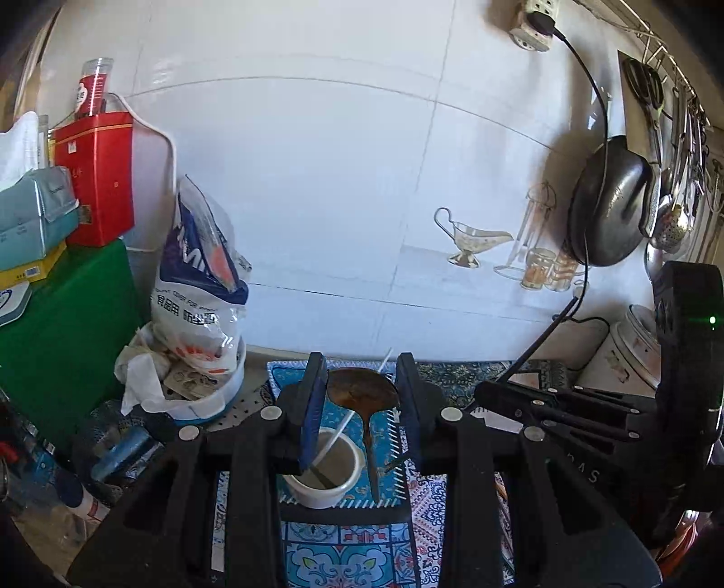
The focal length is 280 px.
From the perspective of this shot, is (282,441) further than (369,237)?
No

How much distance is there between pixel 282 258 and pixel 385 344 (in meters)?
0.223

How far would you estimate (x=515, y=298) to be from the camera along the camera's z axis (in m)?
0.426

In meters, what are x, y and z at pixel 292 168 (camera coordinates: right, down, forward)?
(-0.086, -0.152, 0.312)

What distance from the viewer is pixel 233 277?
0.835 ft

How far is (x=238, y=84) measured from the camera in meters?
0.246

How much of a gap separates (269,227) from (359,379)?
0.951 feet

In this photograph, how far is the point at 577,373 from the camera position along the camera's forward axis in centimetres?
52.0

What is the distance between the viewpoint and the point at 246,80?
0.244 m

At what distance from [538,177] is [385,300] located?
29.9 cm

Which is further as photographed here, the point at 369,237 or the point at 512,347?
the point at 512,347

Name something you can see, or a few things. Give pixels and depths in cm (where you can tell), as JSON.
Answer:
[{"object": "white cup", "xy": [326, 470], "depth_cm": 29.1}, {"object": "patterned cloth", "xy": [349, 543]}, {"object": "bronze spoon", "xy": [362, 390], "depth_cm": 11.8}]

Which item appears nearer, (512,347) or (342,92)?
(342,92)

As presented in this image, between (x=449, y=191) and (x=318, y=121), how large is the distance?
0.612 feet

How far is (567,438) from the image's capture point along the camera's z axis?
77mm

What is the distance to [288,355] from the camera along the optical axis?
1.502 feet

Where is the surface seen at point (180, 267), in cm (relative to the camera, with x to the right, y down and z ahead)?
(-19.7, -2.5, 25.3)

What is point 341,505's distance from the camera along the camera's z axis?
0.290 meters
